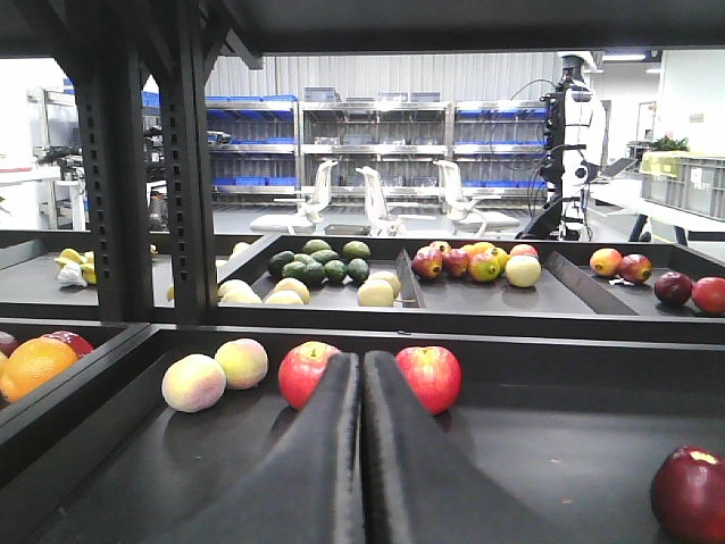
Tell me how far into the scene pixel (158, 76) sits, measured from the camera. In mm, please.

roughly 819 mm

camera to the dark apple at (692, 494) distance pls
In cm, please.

roughly 50.5 cm

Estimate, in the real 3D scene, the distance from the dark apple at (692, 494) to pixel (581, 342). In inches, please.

roughly 14.4 in

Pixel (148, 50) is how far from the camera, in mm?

roughly 783 mm

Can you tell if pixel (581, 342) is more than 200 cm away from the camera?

no

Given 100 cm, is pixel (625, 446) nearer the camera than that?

yes

